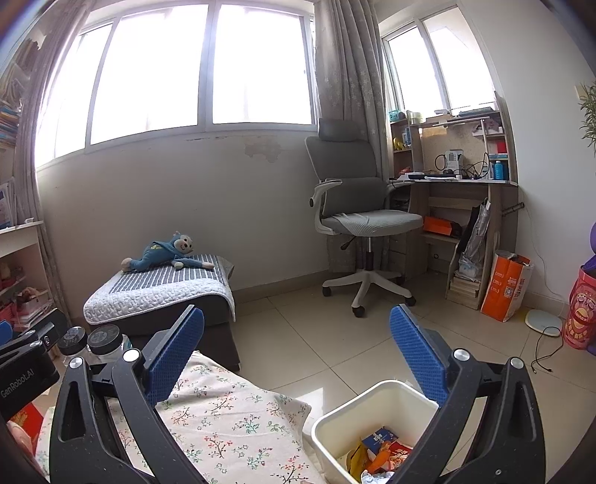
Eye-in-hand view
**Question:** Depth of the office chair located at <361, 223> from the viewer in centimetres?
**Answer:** 100.4 centimetres.

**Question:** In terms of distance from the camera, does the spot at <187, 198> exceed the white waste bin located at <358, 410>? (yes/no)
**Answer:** Yes

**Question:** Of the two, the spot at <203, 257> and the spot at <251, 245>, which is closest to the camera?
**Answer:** The spot at <203, 257> is nearer the lens.

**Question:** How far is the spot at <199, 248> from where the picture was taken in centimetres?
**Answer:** Depth: 124.3 centimetres.

